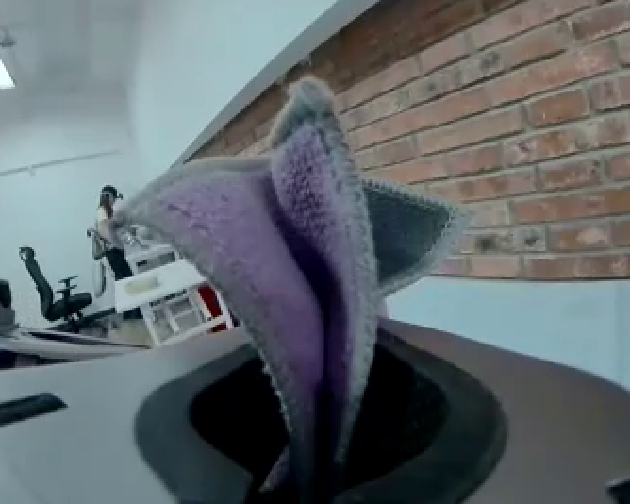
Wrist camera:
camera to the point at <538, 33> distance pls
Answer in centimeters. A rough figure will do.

approx. 30 cm

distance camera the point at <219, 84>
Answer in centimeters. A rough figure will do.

approx. 92 cm

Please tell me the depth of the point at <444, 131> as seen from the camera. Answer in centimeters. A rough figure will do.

approx. 53 cm

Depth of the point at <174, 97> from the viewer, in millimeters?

approx. 1382 mm

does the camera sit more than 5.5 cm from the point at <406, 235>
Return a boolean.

true

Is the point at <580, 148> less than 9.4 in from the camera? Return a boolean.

false

